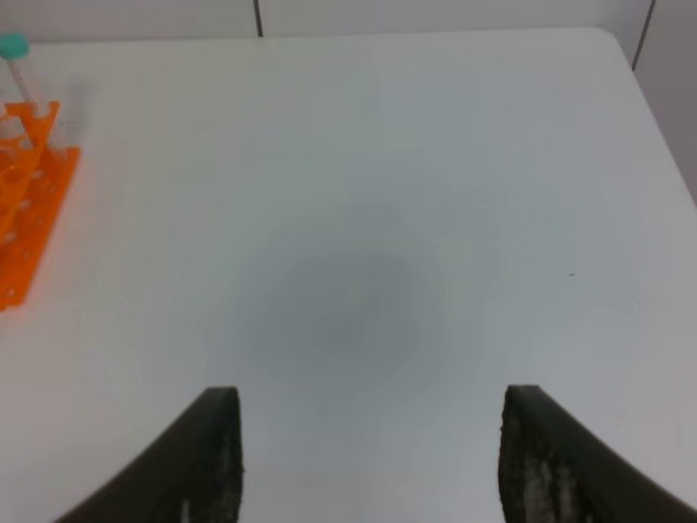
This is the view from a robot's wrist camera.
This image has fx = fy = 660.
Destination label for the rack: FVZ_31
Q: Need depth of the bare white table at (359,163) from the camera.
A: 552 mm
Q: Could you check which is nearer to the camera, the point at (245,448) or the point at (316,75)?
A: The point at (245,448)
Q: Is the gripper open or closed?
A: The gripper is open.
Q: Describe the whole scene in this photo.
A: A pale, mostly empty tabletop fills the view, with two dark gripper fingers reaching in from the bottom edge. At the left edge is part of an orange rack with round holes, and a clear item with a teal top is near it. There is a small dark mark on the right side of the table.
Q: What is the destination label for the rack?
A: FVZ_31
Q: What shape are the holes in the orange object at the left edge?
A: Round
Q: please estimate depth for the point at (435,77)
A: 633 mm
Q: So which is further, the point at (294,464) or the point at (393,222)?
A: The point at (393,222)
